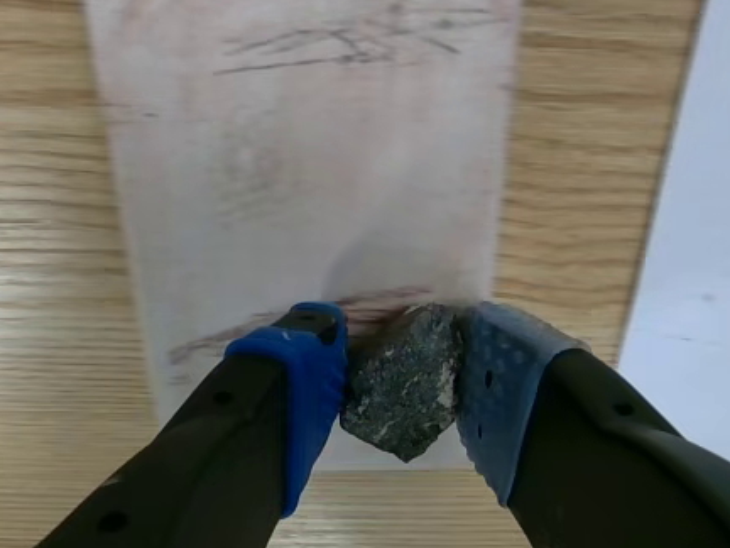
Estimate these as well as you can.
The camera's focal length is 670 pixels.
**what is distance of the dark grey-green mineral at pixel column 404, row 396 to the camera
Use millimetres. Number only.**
128

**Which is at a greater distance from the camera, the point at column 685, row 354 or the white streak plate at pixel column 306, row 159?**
point at column 685, row 354

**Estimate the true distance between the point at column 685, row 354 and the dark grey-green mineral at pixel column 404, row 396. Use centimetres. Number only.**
5.7

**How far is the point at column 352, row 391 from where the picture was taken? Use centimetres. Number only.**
13.0

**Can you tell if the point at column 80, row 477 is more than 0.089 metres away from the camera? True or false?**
true

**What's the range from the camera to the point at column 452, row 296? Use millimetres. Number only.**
116

